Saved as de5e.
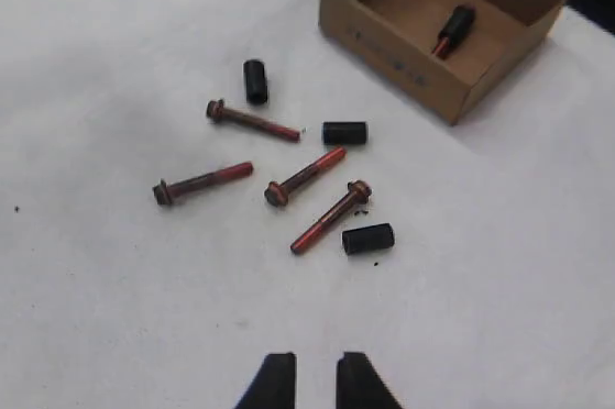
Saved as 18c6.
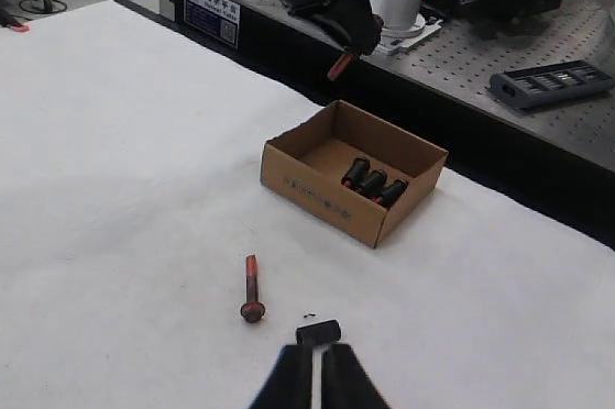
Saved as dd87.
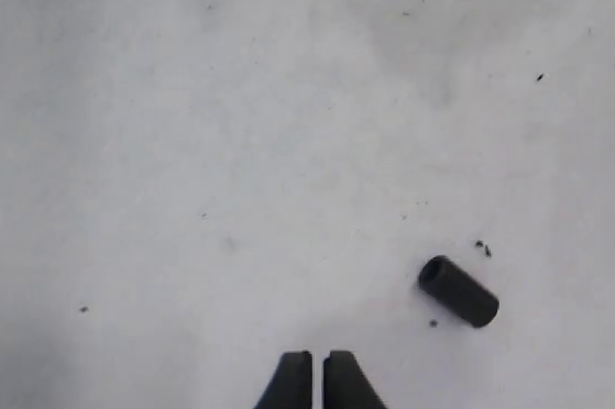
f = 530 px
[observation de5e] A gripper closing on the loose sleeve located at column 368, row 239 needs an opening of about 1.9 cm.
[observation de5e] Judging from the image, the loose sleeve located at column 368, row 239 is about 3.8 cm long.
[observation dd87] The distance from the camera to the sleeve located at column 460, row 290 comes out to 25.0 cm.
